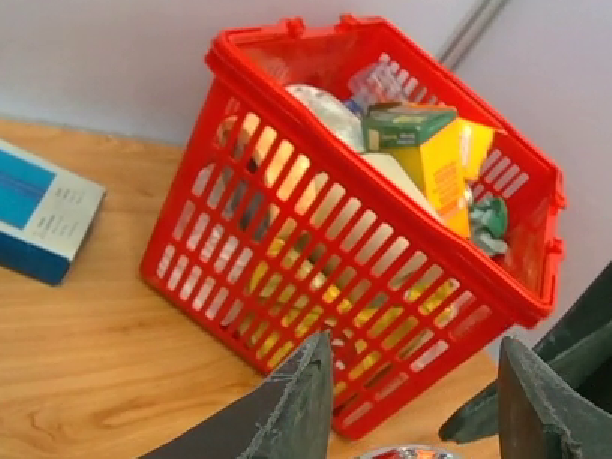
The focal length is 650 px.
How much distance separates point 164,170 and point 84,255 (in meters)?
0.196

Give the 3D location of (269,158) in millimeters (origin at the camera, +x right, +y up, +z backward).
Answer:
(-25, 52, -497)

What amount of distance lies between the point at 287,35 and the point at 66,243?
9.73 inches

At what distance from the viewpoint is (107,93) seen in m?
0.764

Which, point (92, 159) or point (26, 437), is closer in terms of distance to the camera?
point (26, 437)

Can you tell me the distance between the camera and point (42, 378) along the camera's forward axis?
19.26 inches

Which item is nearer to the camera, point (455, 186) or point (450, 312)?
point (450, 312)

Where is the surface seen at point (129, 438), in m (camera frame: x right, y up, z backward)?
(-0.124, -0.151, -0.485)

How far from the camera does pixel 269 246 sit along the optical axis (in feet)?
1.744

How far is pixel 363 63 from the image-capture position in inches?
33.16

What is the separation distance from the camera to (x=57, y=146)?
70.2cm

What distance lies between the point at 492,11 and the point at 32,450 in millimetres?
817

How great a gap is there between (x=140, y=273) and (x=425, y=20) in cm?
55.6

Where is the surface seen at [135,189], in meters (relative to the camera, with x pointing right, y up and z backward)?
(-0.171, 0.040, -0.714)

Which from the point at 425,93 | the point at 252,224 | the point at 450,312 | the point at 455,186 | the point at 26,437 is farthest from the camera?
the point at 425,93

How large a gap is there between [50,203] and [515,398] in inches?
20.80

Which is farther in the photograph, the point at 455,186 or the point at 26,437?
the point at 455,186

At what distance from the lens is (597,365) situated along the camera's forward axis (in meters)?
0.219

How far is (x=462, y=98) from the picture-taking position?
2.725 ft

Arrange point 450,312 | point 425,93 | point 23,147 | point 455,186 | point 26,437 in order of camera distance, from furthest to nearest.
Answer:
point 425,93, point 23,147, point 455,186, point 450,312, point 26,437

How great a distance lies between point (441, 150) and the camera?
0.611 m

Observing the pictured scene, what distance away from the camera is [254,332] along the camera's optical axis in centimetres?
58.1

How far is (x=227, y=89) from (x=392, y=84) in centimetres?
34.8
